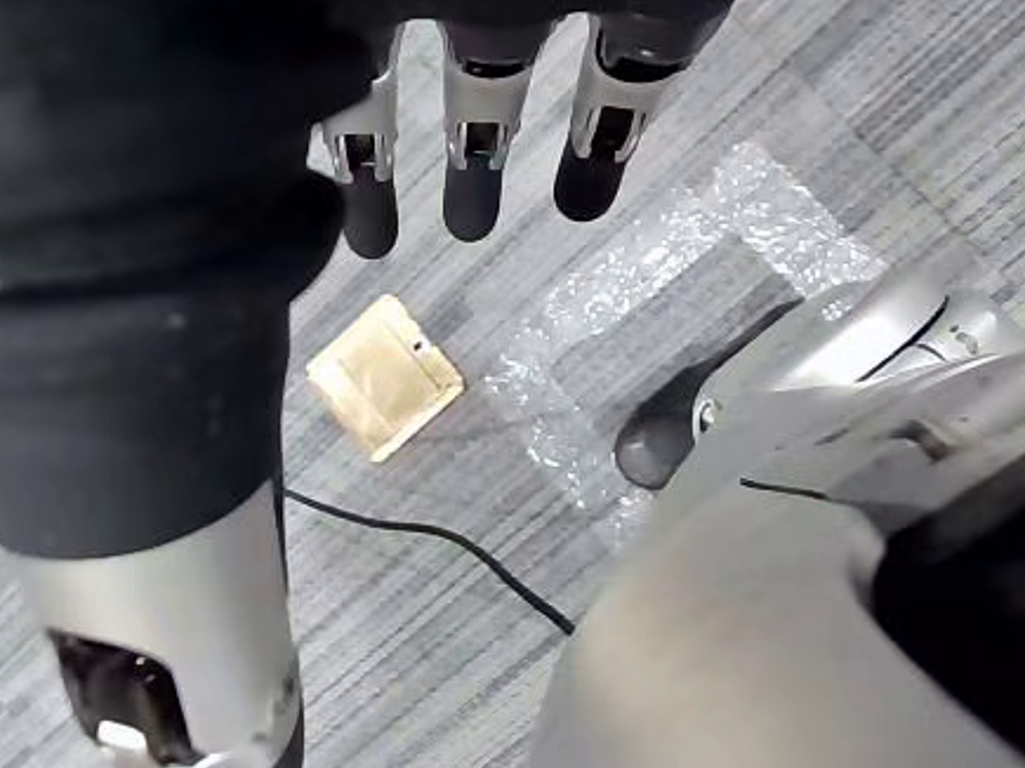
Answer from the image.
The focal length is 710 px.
I need the width of the brass plate. Reply in plain English.
The brass plate: about 10.4 cm.

Where along the depth axis is the brass plate, counting from the camera? Reply in plain English.
Approximately 59.5 cm.

